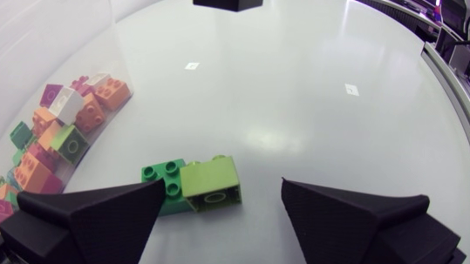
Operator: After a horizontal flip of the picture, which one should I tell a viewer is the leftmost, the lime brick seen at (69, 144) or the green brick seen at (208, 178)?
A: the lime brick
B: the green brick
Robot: B
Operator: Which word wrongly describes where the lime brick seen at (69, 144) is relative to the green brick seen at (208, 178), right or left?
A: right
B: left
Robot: A
